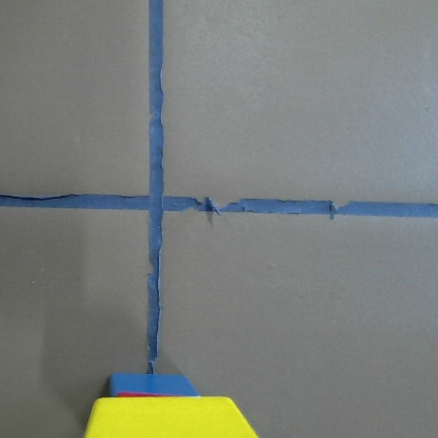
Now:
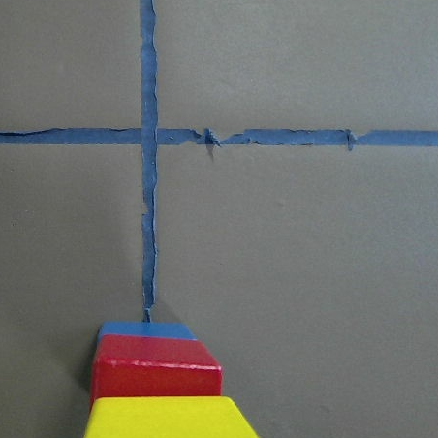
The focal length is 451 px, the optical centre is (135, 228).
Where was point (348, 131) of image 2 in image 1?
[330, 202]
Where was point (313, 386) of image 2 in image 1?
[298, 431]
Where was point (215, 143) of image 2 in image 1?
[214, 211]
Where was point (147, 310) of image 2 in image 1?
[151, 363]
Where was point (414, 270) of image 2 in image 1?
[386, 327]
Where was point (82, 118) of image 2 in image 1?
[96, 185]
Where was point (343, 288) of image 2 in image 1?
[325, 342]
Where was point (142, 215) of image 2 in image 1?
[148, 275]
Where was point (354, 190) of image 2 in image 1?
[335, 255]
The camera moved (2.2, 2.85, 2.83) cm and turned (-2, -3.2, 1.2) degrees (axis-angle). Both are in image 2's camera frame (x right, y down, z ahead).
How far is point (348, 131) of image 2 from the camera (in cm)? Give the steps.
In image 1: (330, 202)
Lens distortion: small
With the camera's turn undone = (330, 202) rotated by (2, 3.2, -1.2) degrees = (360, 181)
Parallax in y = 181 - 131 = 50 px
Pixels from centre = 181 - 228 = -47 px
Depth = (focal length * move down - pixels from centre * move ahead) / parallax = (451 * 2.85 - (-47) * 2.83) / 50 = (1285.35 - (-133.01)) / 50 = 1418.36 / 50 = 28.4 cm
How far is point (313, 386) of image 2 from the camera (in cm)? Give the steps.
In image 1: (298, 431)
Lens distortion: small
With the camera's turn undone = (298, 431) rotated by (2, 3.2, -1.2) degrees = (329, 413)
Parallax in y = 413 - 386 = 27 px
Pixels from centre = 413 - 228 = 185 px
Depth = (focal length * move down - pixels from centre * move ahead) / parallax = (451 * 2.85 - 185 * 2.83) / 27 = (1285.35 - 523.55) / 27 = 761.8 / 27 = 28.2 cm
